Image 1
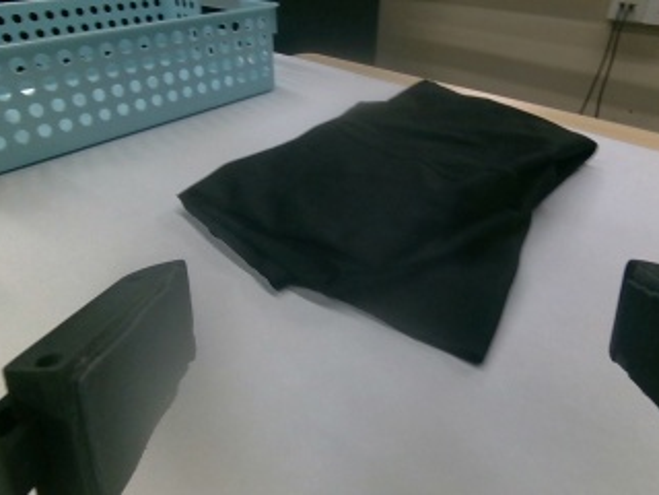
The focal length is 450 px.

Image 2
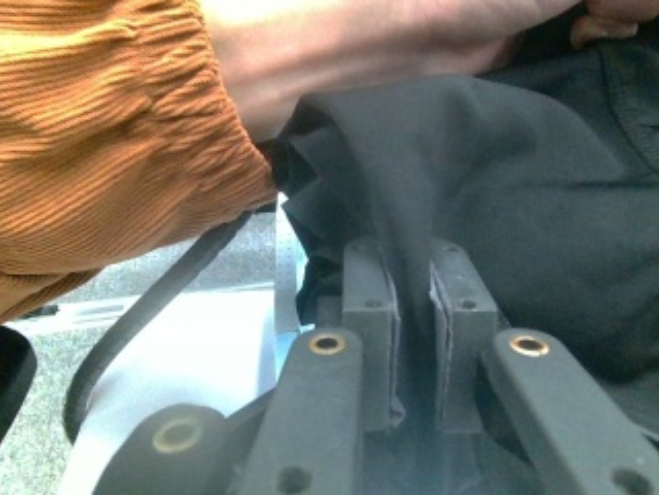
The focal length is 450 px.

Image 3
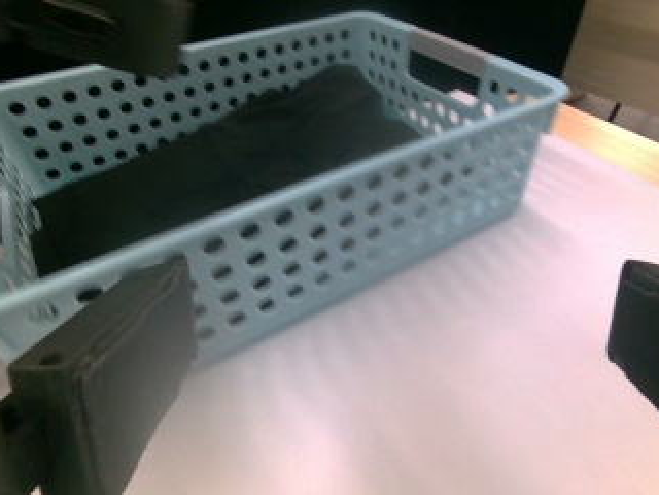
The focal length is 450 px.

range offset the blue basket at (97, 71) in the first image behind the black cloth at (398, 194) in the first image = 94 mm
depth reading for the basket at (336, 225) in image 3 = 203 mm
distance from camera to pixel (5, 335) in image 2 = 241 mm
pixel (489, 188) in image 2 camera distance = 123 mm
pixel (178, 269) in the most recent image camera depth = 87 mm
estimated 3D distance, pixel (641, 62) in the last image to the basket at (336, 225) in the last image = 1377 mm
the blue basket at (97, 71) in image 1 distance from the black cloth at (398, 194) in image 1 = 257 mm
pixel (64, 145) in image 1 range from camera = 357 mm
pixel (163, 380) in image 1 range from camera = 81 mm
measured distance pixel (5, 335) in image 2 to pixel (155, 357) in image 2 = 80 mm
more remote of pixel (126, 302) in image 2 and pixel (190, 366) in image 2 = Pixel (126, 302) in image 2
